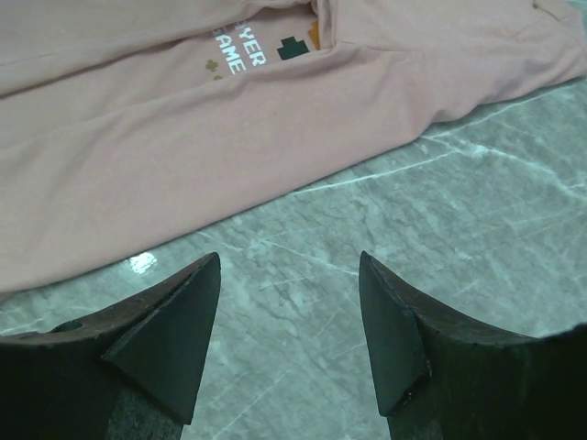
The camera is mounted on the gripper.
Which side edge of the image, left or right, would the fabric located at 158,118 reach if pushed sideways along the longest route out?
Right
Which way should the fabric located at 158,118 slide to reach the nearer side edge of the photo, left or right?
Left
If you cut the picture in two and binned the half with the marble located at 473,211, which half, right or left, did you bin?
Right
